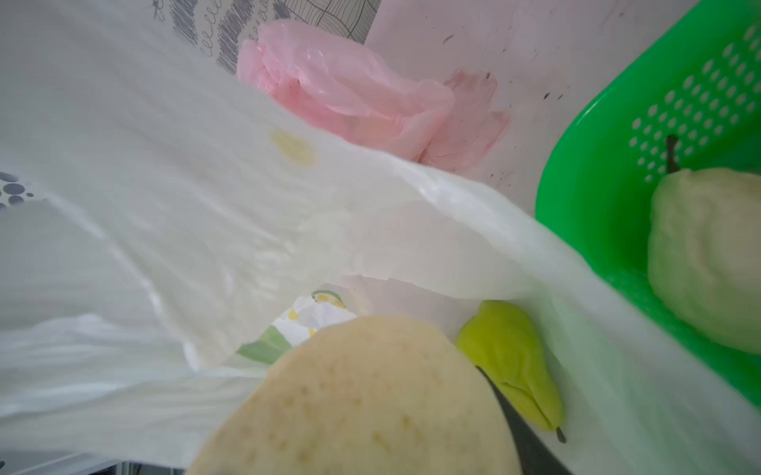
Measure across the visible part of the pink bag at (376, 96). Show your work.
Real size ≈ 27.4 cm
Opposite edges: (238, 59), (503, 131)
Size in pixels = √((503 − 238)² + (131 − 59)²) = 275 px
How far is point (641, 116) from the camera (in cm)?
13.3
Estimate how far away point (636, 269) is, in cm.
15.8
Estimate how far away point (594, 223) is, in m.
0.150
